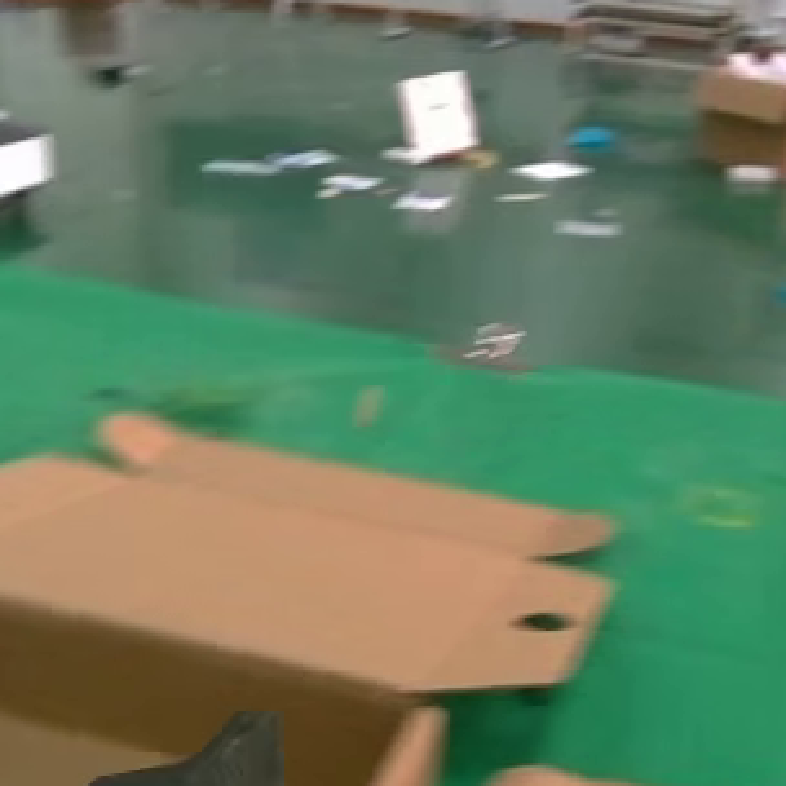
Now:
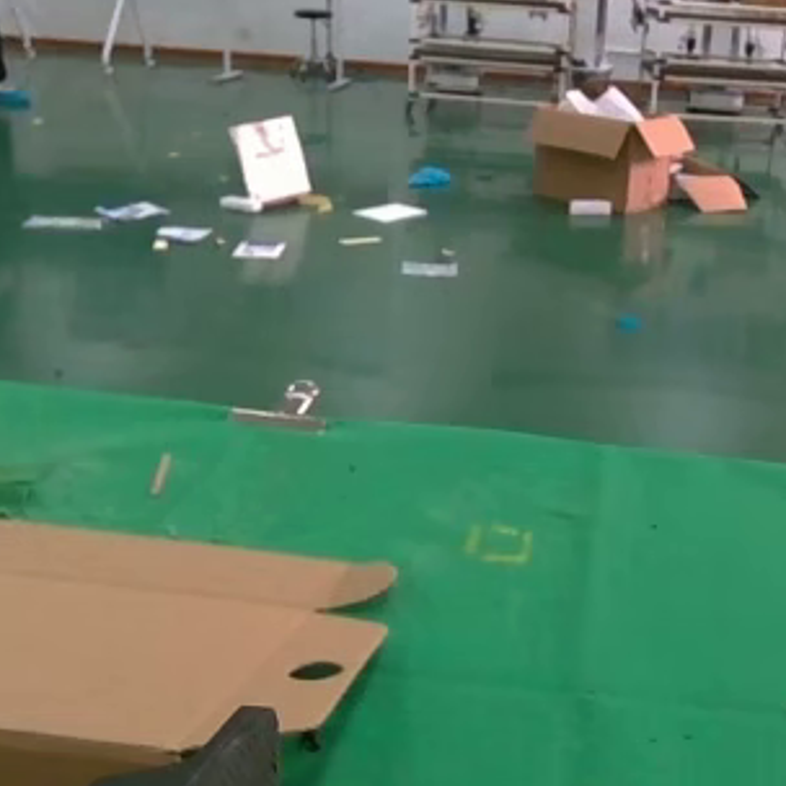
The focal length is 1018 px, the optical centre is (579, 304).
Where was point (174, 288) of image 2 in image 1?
[340, 235]
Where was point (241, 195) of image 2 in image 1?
[407, 147]
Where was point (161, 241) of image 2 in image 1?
[331, 189]
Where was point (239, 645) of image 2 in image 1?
[461, 586]
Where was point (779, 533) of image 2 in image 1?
out of view
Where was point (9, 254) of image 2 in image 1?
[191, 195]
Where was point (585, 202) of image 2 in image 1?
[747, 169]
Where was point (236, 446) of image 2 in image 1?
[439, 385]
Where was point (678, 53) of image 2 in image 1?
out of view
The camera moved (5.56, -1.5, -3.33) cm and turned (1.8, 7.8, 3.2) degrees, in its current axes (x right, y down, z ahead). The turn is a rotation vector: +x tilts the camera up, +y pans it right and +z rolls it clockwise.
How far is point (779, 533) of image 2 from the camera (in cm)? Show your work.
Match in image 1: out of view, so can't triangulate
Estimated depth ≈ 66.1 cm
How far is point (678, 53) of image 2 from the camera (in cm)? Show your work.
Match in image 1: out of view, so can't triangulate
Estimated depth ≈ 561.3 cm
